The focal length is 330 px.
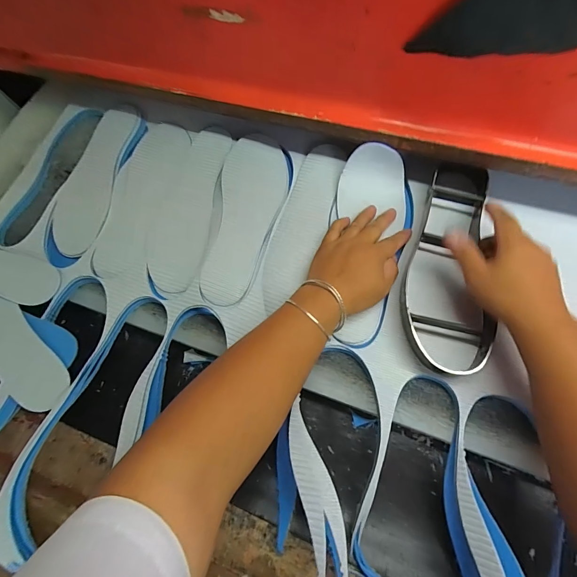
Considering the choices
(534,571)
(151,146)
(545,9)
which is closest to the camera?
(545,9)

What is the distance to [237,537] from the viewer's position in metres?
0.343

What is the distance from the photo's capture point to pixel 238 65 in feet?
1.302

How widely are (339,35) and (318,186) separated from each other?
0.170m

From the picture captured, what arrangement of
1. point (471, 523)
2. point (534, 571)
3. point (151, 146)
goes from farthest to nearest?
point (151, 146) → point (534, 571) → point (471, 523)

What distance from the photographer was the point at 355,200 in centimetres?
43.4

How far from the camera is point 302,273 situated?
16.50 inches

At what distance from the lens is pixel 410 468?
1.198 feet

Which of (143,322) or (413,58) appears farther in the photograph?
(143,322)

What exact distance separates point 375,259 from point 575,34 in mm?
236

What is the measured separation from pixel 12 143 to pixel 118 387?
0.432 meters

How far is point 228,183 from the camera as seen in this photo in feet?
1.475

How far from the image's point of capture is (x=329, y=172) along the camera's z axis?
460mm

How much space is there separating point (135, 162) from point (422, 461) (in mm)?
554

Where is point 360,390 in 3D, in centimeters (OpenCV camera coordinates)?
(8.2, 11.5, 36.8)

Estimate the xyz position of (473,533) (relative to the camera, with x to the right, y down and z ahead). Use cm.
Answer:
(16.1, 21.2, 28.2)

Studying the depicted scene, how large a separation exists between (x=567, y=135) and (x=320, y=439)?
16.62 inches

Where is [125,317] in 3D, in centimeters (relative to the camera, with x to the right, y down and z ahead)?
(-20.9, 3.7, 41.7)

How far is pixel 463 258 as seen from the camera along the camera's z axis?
33.1 cm

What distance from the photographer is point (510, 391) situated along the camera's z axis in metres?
0.342

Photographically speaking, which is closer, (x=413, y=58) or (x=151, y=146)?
(x=413, y=58)

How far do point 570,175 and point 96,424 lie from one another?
2.049 feet

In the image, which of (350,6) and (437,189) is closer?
(350,6)
